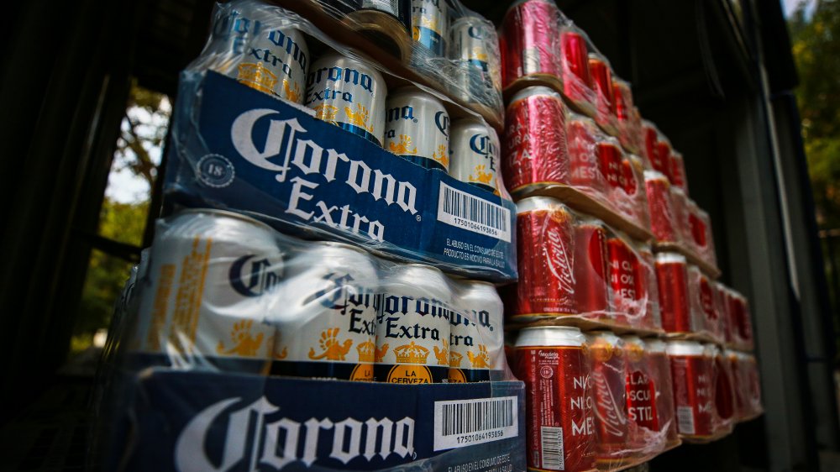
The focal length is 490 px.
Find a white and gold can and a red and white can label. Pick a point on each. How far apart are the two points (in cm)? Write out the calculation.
White and gold can: pixel (413, 326), depth: about 32.9 cm
Red and white can label: pixel (558, 406), depth: about 39.1 cm
Gap in the image plane: about 13.7 cm
Depth gap = 39.1 - 32.9 = 6.2 cm
Straight-line distance = sqrt(gap in the image plane^2 + depth gap^2) = sqrt(13.7^2 + 6.2^2) = 15.0 cm
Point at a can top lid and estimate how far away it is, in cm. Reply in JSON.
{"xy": [225, 215], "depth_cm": 27.0}
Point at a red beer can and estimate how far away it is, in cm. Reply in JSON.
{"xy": [610, 396], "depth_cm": 43.2}
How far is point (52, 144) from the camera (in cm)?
53.9
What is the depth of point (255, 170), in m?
0.285
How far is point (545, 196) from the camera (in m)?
0.455
